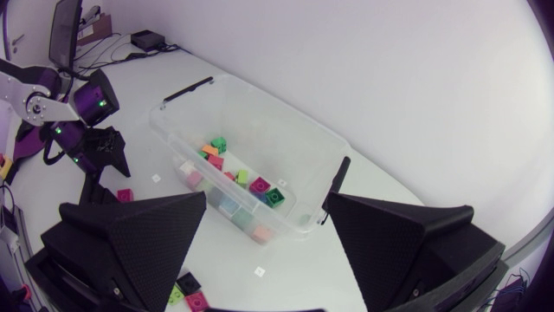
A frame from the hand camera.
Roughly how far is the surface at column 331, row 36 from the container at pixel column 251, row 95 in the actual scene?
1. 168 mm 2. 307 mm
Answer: 2. 307 mm
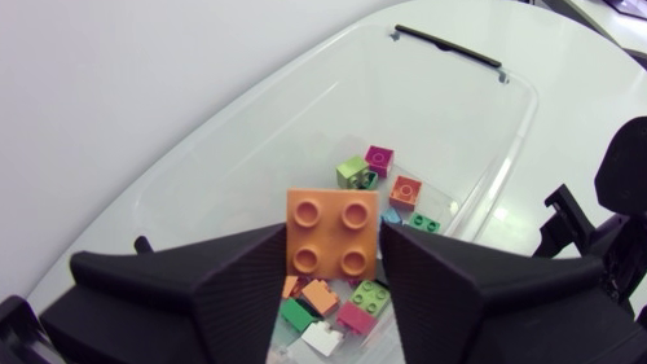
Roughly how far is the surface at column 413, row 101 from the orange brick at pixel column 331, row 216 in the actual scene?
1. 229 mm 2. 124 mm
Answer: 1. 229 mm
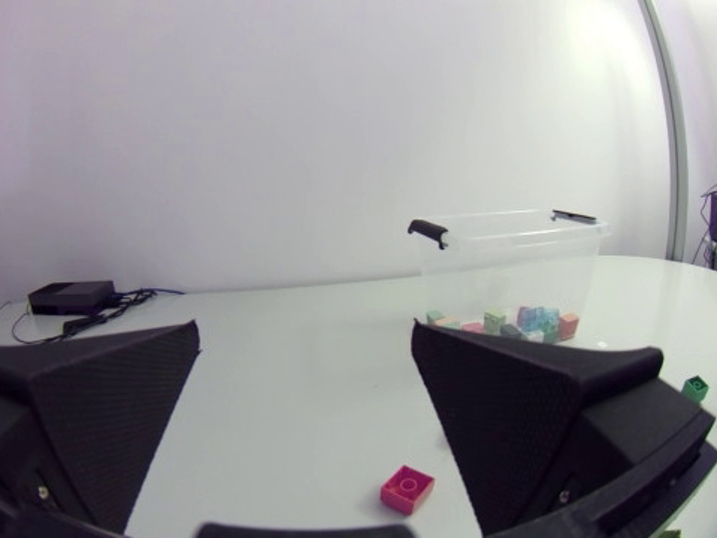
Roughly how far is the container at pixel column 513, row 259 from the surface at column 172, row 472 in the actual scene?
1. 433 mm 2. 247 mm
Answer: 1. 433 mm
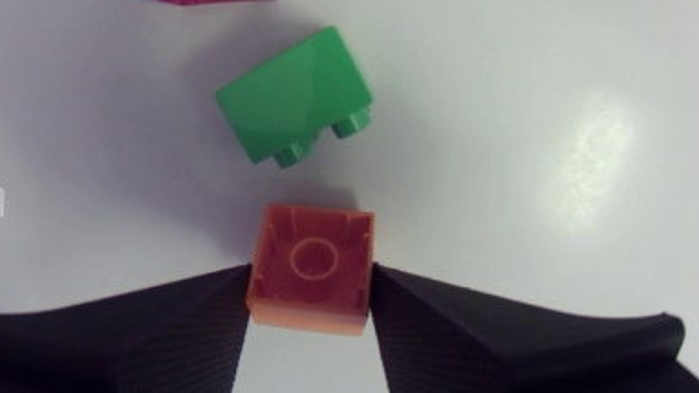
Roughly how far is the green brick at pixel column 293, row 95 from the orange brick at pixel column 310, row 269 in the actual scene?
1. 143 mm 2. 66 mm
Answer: 2. 66 mm
